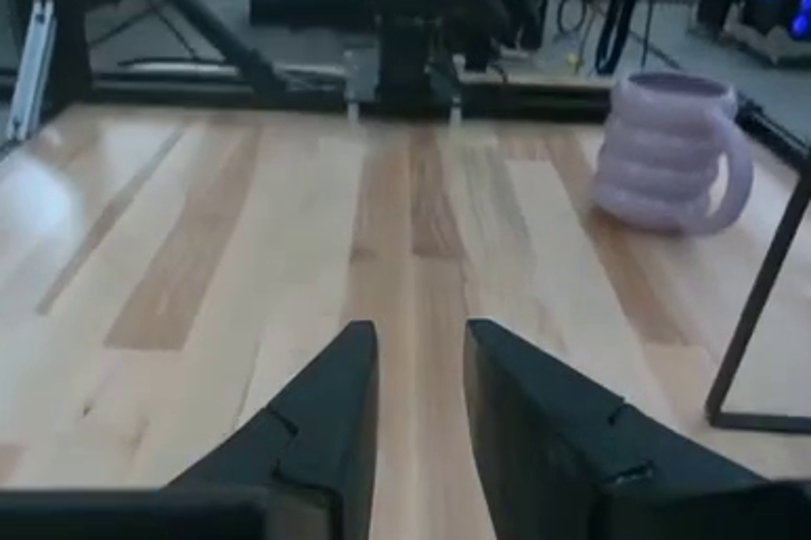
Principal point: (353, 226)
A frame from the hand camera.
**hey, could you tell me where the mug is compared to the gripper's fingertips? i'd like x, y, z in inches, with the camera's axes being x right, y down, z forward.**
(8.3, -3.4, 14.3)

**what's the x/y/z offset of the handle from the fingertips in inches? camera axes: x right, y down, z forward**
(9.3, -3.0, 13.1)

